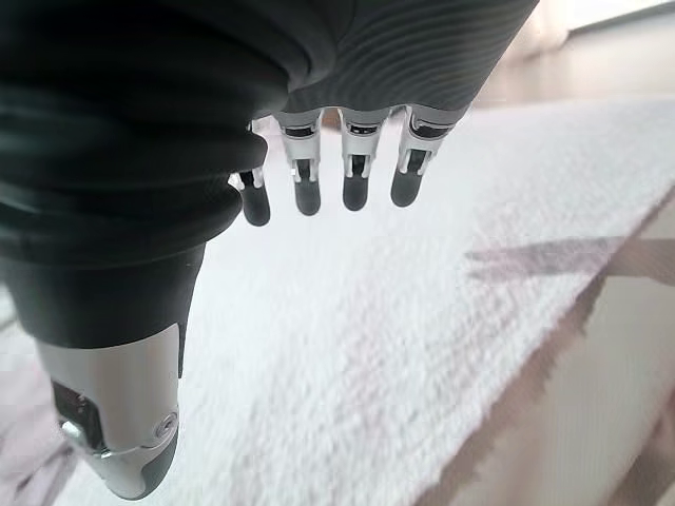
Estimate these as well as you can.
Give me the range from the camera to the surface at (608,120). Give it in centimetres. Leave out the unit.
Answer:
25.3
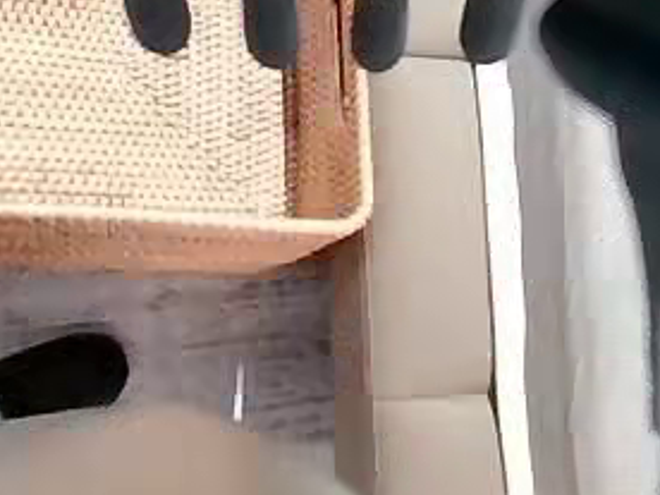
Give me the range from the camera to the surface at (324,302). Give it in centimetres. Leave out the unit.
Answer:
58.9
